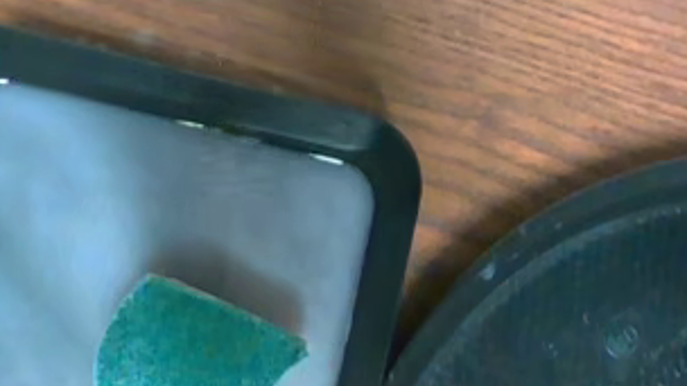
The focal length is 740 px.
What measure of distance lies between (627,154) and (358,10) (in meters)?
0.128

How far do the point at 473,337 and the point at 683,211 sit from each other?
0.103m

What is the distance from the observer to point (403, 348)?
29.4 centimetres

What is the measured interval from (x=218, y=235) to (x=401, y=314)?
7.9 centimetres

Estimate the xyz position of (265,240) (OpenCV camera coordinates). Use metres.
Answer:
(-0.032, 0.019, 0.291)

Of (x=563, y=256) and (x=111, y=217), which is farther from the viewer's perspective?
(x=563, y=256)

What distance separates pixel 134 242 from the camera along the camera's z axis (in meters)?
0.280

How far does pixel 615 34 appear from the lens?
348 millimetres

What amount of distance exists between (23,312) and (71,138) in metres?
0.072

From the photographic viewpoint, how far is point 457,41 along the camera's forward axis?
1.092 feet

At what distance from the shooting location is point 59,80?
0.280m

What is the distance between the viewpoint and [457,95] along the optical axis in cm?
32.7

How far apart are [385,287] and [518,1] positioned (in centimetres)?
14.6

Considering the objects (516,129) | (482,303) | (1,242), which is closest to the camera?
(1,242)

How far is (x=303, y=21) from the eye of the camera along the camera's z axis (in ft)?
1.054

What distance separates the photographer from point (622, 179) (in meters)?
0.325

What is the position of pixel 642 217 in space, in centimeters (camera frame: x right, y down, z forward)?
(11.9, 1.1, 32.5)

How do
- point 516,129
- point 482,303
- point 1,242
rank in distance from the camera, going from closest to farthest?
point 1,242 → point 482,303 → point 516,129

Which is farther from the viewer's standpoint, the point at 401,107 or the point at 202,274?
the point at 401,107

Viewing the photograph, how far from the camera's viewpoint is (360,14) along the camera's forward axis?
327mm

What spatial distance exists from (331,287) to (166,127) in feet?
0.303

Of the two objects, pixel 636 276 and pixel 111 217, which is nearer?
pixel 111 217

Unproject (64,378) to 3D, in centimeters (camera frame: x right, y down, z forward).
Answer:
(-10.6, 7.1, 26.3)
